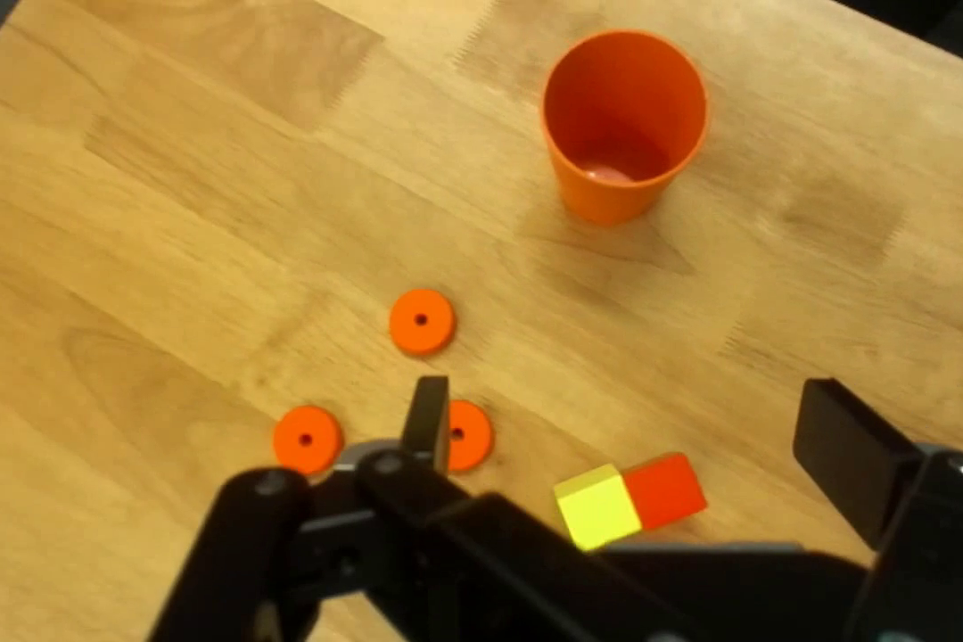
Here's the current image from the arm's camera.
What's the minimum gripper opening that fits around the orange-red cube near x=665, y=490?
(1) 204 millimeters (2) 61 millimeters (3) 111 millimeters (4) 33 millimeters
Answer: (4)
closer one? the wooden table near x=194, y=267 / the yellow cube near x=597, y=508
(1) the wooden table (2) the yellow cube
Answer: (2)
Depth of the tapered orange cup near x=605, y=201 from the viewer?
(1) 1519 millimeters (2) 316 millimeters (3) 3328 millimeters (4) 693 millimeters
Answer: (2)
